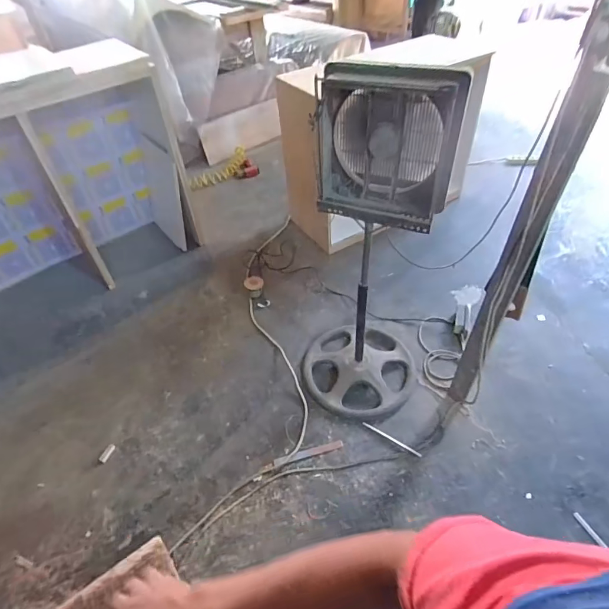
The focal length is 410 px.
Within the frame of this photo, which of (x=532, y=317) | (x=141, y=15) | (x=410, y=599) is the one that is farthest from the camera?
(x=141, y=15)

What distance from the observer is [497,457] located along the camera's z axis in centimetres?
145.7

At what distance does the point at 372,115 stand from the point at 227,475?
129.1 centimetres

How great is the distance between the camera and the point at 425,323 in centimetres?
192.9

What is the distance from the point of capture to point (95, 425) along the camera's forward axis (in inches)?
66.07

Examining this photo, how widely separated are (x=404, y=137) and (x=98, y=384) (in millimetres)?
1599

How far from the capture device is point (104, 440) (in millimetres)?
1630

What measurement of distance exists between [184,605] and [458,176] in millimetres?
2727

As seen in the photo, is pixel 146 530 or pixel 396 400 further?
pixel 396 400

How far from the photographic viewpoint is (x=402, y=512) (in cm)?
137.8

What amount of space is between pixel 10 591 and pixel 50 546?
0.479 feet

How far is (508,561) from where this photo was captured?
0.24 metres

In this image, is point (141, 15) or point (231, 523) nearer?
point (231, 523)

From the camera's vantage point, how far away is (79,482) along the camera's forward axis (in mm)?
1517

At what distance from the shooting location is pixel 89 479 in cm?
152.0

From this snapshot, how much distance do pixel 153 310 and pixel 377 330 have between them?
1.13 meters

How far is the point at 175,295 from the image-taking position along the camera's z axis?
83.54 inches

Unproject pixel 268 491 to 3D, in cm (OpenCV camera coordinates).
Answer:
(-12.7, 66.4, 145.3)

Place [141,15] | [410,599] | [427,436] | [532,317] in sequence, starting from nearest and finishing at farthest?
1. [410,599]
2. [427,436]
3. [532,317]
4. [141,15]

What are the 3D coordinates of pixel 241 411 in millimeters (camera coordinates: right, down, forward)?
(-255, 438, 1665)

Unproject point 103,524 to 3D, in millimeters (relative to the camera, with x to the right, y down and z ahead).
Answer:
(-692, 759, 1412)

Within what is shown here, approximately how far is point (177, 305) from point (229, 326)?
12.60 inches

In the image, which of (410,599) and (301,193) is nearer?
(410,599)
